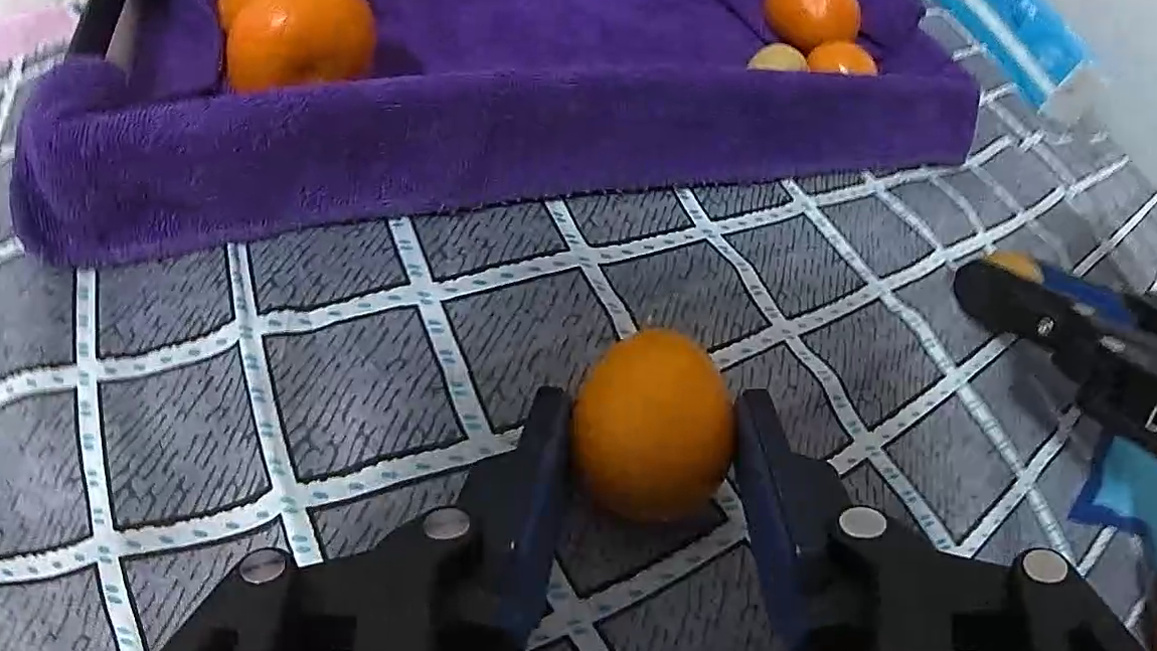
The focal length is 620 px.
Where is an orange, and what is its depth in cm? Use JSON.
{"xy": [653, 424], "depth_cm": 10.4}
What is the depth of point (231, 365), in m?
0.105
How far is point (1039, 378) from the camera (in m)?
0.185
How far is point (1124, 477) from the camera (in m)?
0.167
